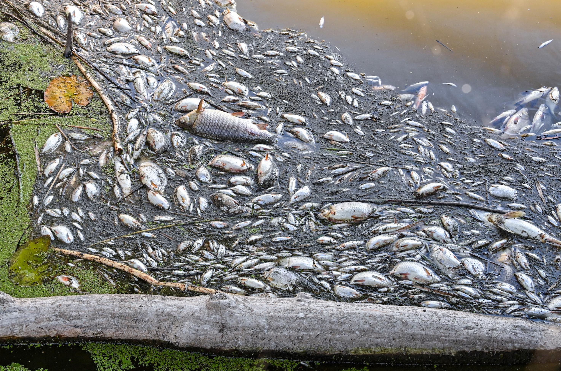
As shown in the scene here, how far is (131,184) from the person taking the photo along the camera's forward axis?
2627 mm

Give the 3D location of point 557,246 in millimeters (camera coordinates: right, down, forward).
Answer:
(1943, 429, 2469)

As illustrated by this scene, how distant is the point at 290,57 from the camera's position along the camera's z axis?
12.6 ft

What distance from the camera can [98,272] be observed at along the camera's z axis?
219 centimetres

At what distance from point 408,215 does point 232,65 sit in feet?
7.62

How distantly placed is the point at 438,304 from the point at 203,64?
304 centimetres

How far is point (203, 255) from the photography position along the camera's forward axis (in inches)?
91.4

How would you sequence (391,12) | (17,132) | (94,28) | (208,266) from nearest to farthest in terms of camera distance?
(208,266)
(17,132)
(94,28)
(391,12)

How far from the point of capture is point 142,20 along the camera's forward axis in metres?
4.03

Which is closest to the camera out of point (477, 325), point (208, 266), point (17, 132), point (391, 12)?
point (477, 325)

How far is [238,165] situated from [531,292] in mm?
2188

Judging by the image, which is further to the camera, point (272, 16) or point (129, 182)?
point (272, 16)

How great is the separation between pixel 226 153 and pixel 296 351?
1644 millimetres

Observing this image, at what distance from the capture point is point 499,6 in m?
4.69

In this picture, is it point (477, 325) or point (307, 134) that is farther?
point (307, 134)

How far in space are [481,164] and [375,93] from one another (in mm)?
1208

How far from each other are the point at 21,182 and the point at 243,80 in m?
2.07

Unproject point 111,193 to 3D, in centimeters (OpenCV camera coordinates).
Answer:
(-124, 6, 257)

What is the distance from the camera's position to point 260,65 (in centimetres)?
373

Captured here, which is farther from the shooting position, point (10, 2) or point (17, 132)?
point (10, 2)

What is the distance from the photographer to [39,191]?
2.52 meters

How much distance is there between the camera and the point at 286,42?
4.02m

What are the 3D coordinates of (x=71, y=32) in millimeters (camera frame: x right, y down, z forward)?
(-1976, -1450, 3326)
